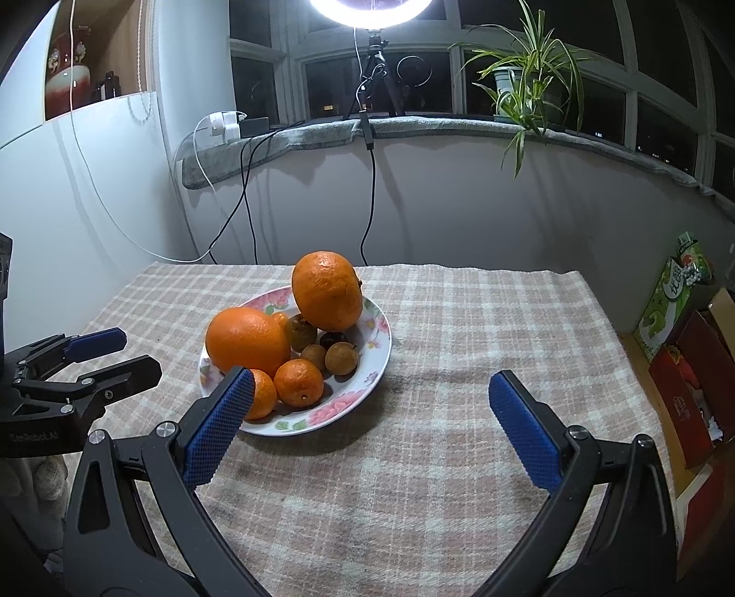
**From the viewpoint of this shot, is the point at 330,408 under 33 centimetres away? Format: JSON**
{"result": true}

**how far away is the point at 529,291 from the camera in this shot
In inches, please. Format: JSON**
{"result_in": 12.5}

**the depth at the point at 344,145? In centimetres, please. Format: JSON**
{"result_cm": 44.2}

